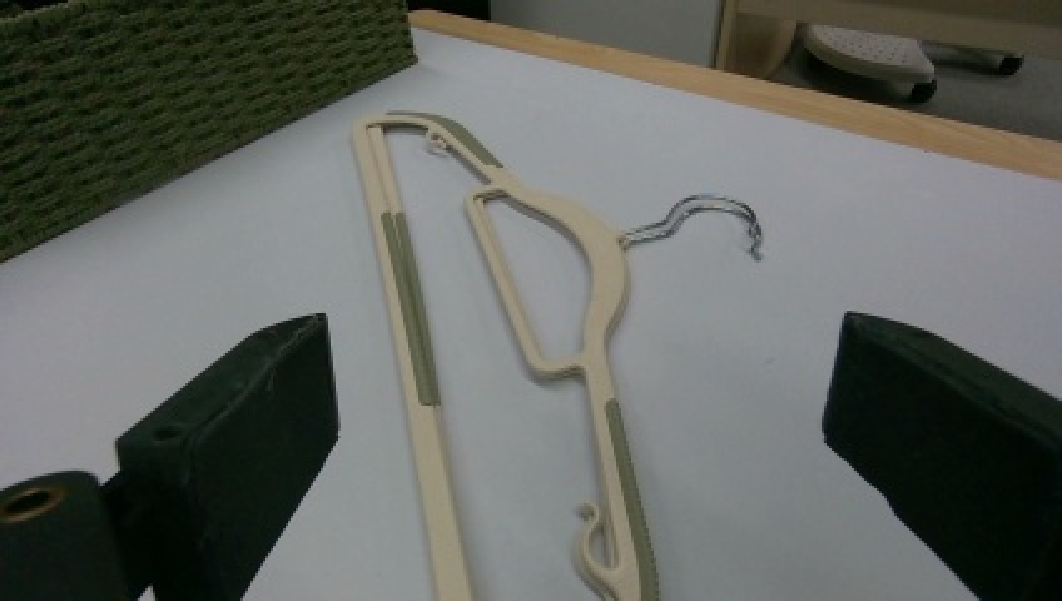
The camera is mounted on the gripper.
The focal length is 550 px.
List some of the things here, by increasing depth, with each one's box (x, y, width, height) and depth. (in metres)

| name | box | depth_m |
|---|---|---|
| beige clothes hanger | [353, 113, 408, 488] | 0.189 |
| green woven basket | [0, 0, 416, 260] | 0.350 |
| office chair base | [804, 25, 133, 78] | 1.593 |

